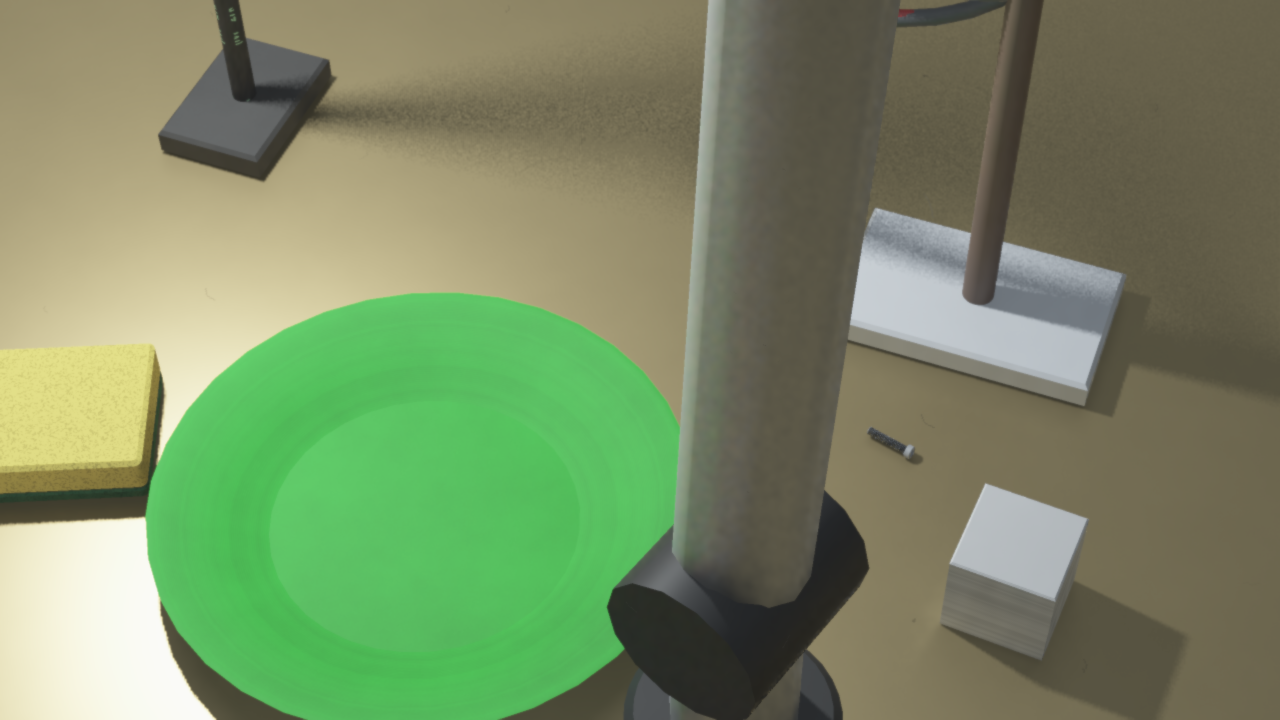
the plate at x=412, y=509 distance from the spot at pixel x=1220, y=9 = 53.9cm.
farther from viewpoint the plate at x=412, y=509 vs the spot at pixel x=1144, y=121 = The spot at pixel x=1144, y=121.
direct distance the spot at pixel x=1144, y=121–the spot at pixel x=504, y=306 = 35.9cm.
estimated depth of the cube at x=1013, y=571 = 91.9cm.
